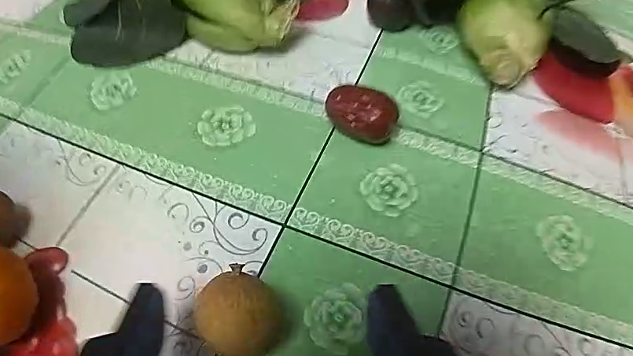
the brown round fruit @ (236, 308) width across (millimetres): 24
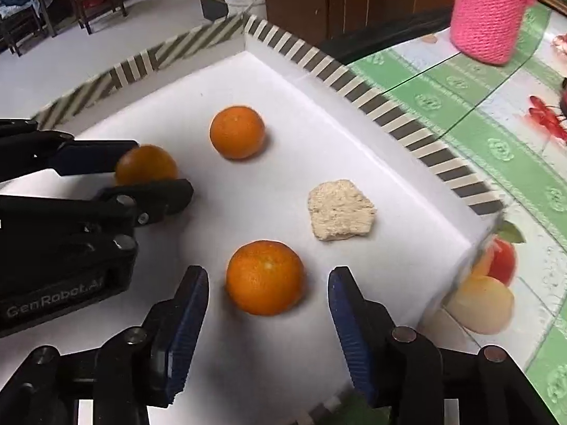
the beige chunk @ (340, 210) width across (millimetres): 30
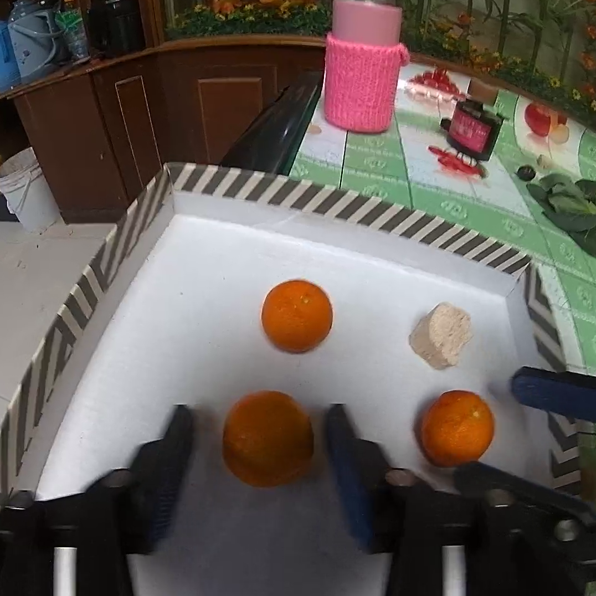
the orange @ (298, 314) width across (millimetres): 30
